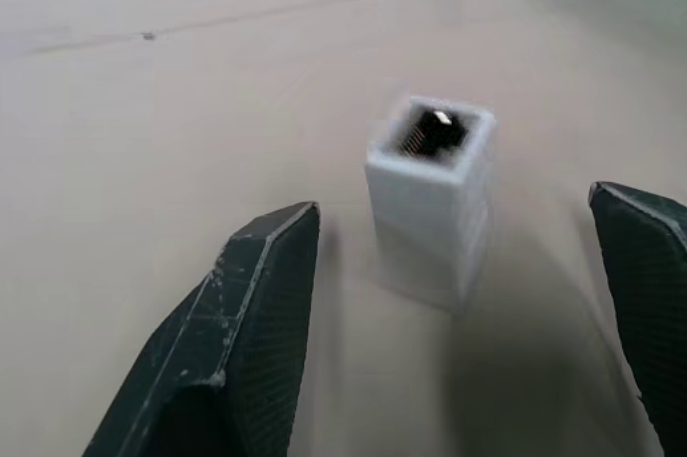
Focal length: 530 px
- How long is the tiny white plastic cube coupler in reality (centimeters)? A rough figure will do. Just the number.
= 4
